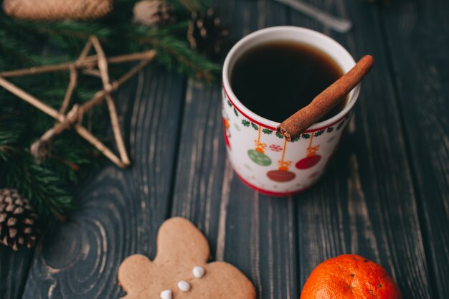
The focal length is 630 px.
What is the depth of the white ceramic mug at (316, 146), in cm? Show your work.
Edges: (286, 25), (286, 195)
Actual size ~ 10.4 cm
Size in pixels = 195 - 25 = 170 px
Distance from the camera = focal length * actual size / size in pixels = 630 * 10.4 / 170 = 38.5 cm
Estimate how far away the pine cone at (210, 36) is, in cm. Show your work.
Edges: (210, 8), (210, 57)
Actual size ~ 3.7 cm
Size in pixels = 57 - 8 = 49 px
Distance from the camera = focal length * actual size / size in pixels = 630 * 3.7 / 49 = 47.6 cm
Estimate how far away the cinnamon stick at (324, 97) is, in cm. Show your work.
Edges: (281, 135), (374, 60)
Actual size ~ 6.7 cm
Size in pixels = sqrt((374 - 281)**2 + (135 - 60)**2) = 119 px
Distance from the camera = focal length * actual size / size in pixels = 630 * 6.7 / 119 = 35.5 cm
